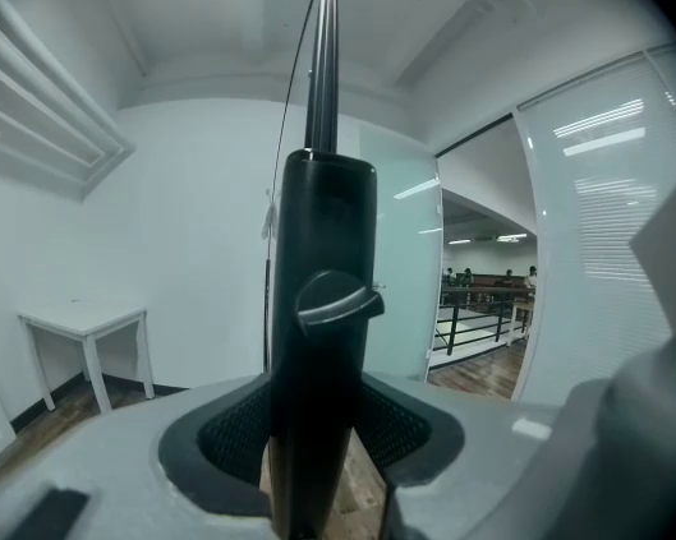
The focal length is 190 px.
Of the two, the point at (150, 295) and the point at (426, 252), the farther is the point at (426, 252).
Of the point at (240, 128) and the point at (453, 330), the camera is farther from the point at (453, 330).
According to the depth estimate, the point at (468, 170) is 2.30 m from the camera.
